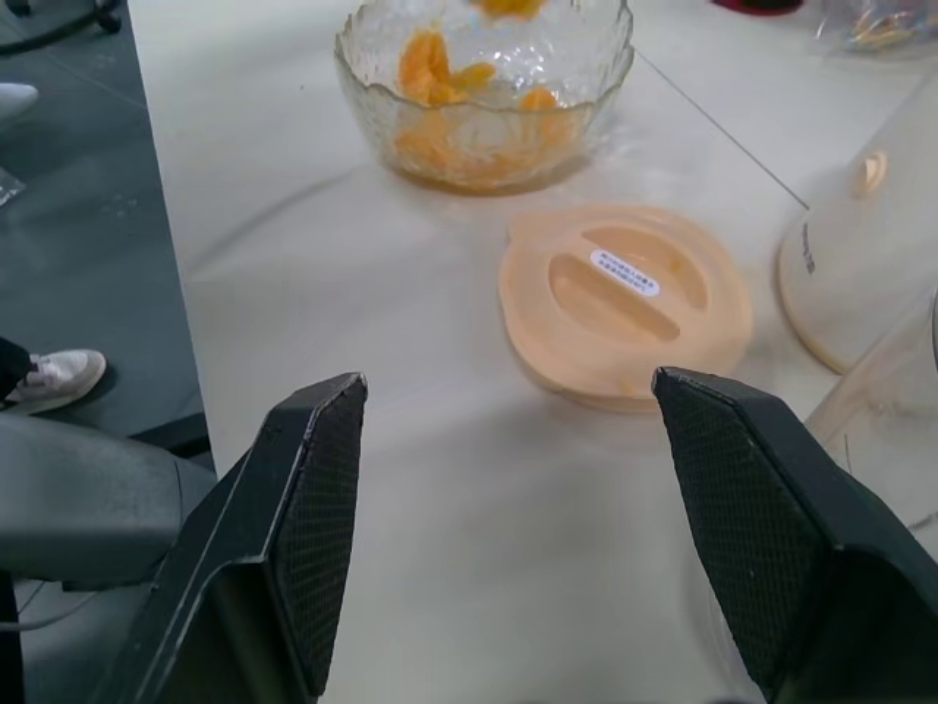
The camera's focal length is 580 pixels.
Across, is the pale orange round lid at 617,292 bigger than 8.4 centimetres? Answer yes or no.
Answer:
yes
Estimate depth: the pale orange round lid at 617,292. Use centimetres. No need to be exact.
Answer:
Around 28 centimetres.
